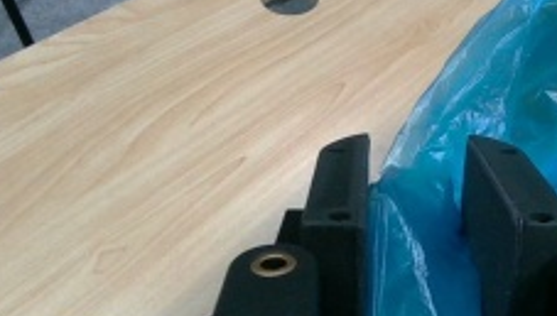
| distance from camera to the point at (278, 290) (cm) | 6.7 |
| closest to lens, the point at (150, 37) or the point at (482, 167) | point at (482, 167) |
| excess range of the point at (42, 33) relative to the point at (239, 143) (cm) | 99.7 |
